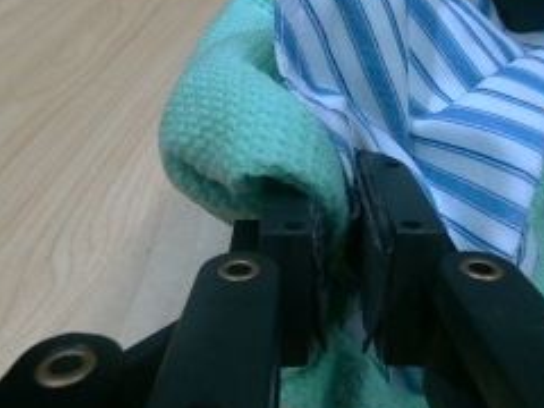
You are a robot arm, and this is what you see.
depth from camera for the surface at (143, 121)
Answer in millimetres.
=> 230 millimetres
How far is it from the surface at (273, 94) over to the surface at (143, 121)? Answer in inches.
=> 5.8 inches
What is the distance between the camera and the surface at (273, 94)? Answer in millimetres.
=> 98 millimetres
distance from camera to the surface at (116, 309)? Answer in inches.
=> 7.2 inches
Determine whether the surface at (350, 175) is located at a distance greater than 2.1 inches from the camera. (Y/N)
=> Y
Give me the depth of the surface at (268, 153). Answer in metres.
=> 0.092 metres
